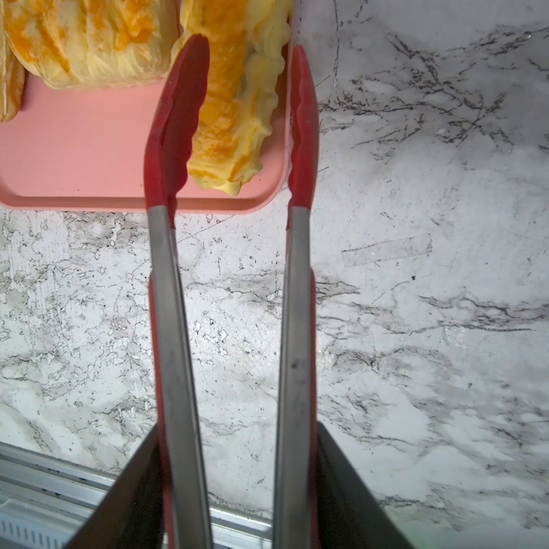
Prompt: How far ahead of the fingertips is the ridged pastry seen at (231, 120), measured along the gripper's pointing direction?
A) 8 centimetres B) 5 centimetres C) 13 centimetres
Response: C

Prompt: Before approaching the ridged pastry seen at (231, 120), how far must I move horizontally and vertically to be lined up?
A) 0 centimetres to the left, 8 centimetres up B) 0 centimetres to the left, 8 centimetres down
Response: A

